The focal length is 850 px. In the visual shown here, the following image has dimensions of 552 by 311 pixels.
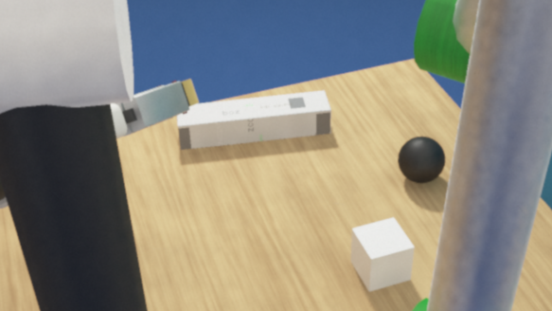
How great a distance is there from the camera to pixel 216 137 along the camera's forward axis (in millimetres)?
1101

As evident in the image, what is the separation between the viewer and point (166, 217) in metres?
1.004

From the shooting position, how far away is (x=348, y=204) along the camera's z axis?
1.014 meters

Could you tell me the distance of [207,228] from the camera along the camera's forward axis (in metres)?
0.986

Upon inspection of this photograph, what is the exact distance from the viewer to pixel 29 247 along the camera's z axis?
36.4 cm

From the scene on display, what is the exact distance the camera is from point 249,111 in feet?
3.618

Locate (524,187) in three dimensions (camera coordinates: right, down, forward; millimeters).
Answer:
(143, 18, 493)

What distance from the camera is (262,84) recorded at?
2694 mm

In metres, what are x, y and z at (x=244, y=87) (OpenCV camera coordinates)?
(-0.099, -0.213, 2.684)

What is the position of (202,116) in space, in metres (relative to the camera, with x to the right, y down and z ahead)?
(-0.095, -0.051, 1.097)

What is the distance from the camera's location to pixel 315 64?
2.778 metres

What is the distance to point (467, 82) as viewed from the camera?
0.482 m
